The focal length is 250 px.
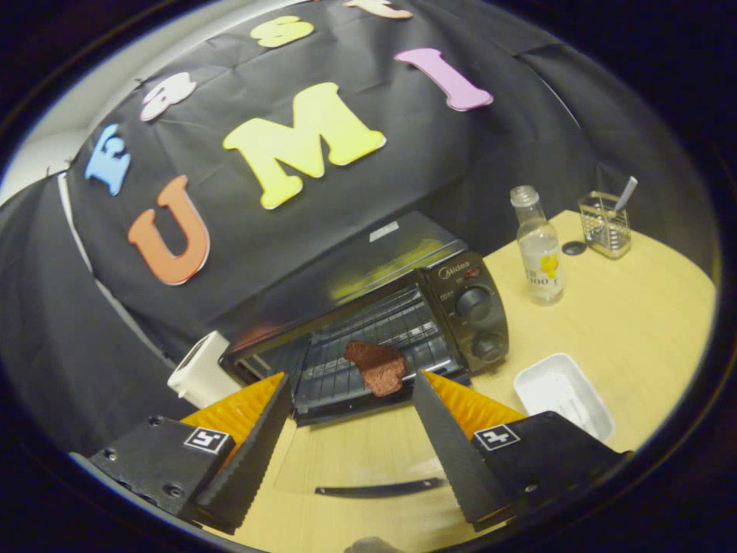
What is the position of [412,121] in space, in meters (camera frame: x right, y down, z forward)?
(0.122, -0.441, 0.501)

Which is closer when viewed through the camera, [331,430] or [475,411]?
[475,411]

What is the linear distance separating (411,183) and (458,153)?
16.4 centimetres

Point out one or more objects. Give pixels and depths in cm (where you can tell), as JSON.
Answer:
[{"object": "food", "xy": [378, 365]}, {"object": "wire holder", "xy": [606, 224]}, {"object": "oven", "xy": [391, 322]}, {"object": "bottle", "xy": [540, 250], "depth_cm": 29.3}, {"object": "white tray", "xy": [564, 393]}]

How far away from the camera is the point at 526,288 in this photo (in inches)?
16.00

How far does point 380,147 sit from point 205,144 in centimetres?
49.0

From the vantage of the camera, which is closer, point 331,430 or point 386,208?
point 331,430

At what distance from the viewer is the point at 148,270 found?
1.907 feet

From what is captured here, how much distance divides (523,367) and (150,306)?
1.058 m

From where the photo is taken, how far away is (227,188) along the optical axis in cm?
54.3

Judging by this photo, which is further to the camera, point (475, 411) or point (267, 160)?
point (267, 160)

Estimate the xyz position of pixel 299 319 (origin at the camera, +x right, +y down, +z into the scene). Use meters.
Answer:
(-0.074, 0.053, 0.253)

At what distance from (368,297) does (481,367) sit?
0.205 metres

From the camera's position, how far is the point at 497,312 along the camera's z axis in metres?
0.254

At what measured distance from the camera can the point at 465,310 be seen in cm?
24.6

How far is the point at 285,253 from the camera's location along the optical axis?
0.606m

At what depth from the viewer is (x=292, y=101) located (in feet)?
1.553

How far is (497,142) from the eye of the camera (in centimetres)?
51.8
